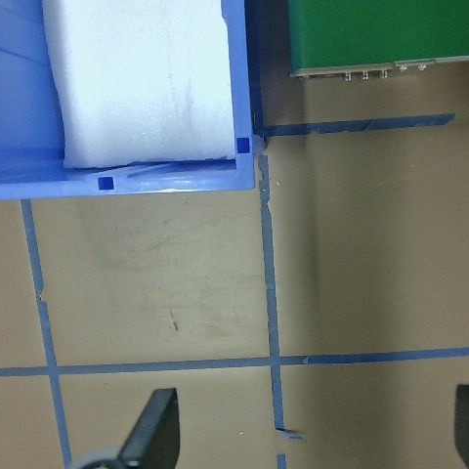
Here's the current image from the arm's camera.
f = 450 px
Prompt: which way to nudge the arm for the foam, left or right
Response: The answer is left.

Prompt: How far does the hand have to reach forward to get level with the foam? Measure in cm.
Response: 25.7 cm in the pointing direction.

